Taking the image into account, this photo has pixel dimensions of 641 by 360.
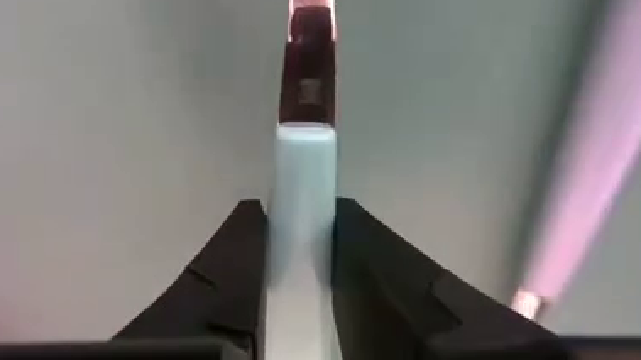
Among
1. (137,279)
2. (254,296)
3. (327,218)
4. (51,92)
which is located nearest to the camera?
(254,296)

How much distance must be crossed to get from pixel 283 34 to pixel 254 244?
46mm

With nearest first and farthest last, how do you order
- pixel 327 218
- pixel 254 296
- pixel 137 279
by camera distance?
pixel 254 296
pixel 327 218
pixel 137 279

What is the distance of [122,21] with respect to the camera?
0.364 feet

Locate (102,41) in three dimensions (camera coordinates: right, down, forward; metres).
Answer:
(-0.047, -0.030, 0.113)

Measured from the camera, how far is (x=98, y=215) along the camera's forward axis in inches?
5.28

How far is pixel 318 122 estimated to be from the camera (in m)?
0.093

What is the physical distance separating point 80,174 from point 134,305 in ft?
0.129

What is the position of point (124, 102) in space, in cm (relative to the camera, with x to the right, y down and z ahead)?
(-4.4, -1.7, 11.9)

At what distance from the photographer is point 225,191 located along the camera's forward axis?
0.127 m

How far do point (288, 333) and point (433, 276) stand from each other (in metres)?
0.029

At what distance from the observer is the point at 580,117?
111mm

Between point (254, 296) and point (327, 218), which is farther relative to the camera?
point (327, 218)

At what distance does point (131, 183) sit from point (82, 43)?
35 mm

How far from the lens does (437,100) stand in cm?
11.3

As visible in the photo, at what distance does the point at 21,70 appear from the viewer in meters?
0.118

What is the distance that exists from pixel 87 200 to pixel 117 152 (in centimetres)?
1.7

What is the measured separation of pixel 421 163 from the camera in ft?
0.390

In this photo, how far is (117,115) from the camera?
121 mm

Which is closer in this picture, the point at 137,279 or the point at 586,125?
the point at 586,125

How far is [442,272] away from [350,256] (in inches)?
0.60

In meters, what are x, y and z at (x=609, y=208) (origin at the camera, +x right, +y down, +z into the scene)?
(0.058, 0.006, 0.120)

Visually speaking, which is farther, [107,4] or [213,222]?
[213,222]
